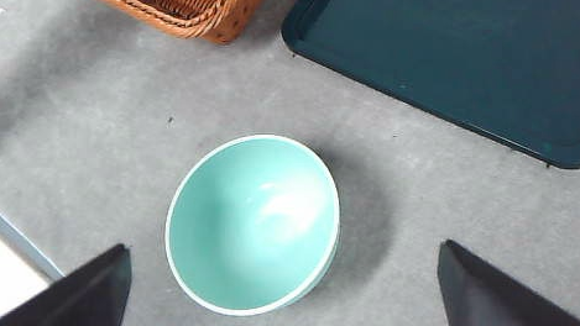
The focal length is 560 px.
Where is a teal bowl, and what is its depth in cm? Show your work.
Pixel: (251, 232)
Edges: (252, 136), (252, 314)
Size in pixels = 314 − 136 = 178 px
Actual size ≈ 11.8 cm
Depth = focal length × actual size / size in pixels = 560 × 11.8 / 178 = 37.1 cm
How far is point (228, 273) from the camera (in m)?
0.379
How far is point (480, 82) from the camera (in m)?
0.400
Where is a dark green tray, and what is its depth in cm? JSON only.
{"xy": [528, 42], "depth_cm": 40.2}
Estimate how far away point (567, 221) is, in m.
0.346
